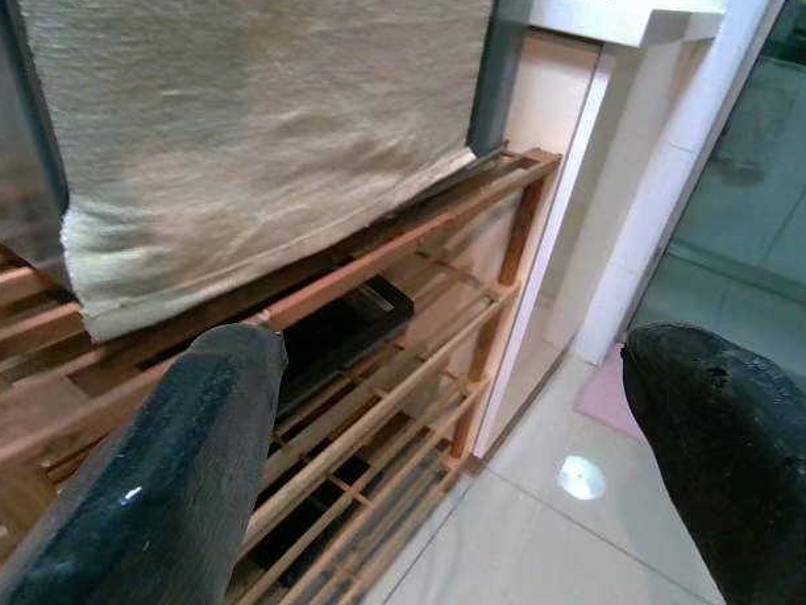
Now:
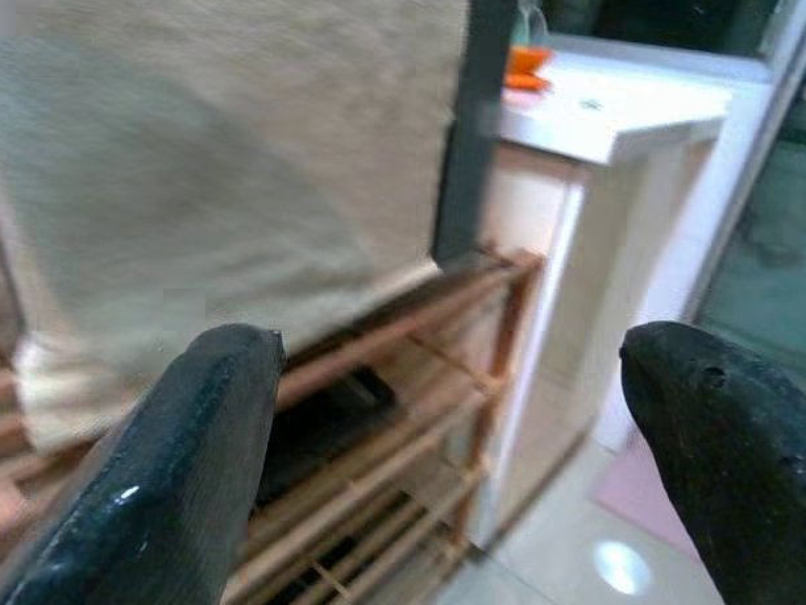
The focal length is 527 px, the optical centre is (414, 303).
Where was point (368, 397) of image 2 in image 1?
[384, 304]
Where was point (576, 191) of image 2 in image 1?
[601, 80]
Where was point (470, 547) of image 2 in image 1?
[470, 458]
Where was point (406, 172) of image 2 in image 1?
[457, 37]
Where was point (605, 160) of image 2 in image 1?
[637, 41]
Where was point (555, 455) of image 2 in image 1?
[543, 368]
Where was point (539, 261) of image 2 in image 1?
[557, 159]
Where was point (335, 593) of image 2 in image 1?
[355, 501]
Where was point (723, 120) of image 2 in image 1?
[720, 19]
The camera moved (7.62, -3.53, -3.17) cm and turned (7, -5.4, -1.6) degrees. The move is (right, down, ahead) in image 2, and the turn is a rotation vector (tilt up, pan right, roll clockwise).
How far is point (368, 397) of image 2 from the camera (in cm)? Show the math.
Same point in image 1: (384, 304)
Lens distortion: small
Without the rotation = (384, 304) rotated by (-7, 5.4, 1.6) degrees = (433, 369)
Shift in x = 433 − 368 = 65 px
Pixels from centre = 433 − 414 = 19 px
Depth = (focal length × move right − pixels from centre × move ahead) / shift = (527 × 7.62 − 19 × (-3.17)) / 65 = (4015.74 − (-60.23)) / 65 = 4075.97 / 65 = 62.7 cm
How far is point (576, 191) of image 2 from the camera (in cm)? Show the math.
Same point in image 1: (601, 80)
Lens distortion: small
Without the rotation = (601, 80) rotated by (-7, 5.4, 1.6) degrees = (655, 151)
Shift in x = 655 − 576 = 79 px
Pixels from centre = 655 − 414 = 241 px
Depth = (focal length × move right − pixels from centre × move ahead) / shift = (527 × 7.62 − 241 × (-3.17)) / 79 = (4015.74 − (-763.97)) / 79 = 4779.71 / 79 = 60.5 cm
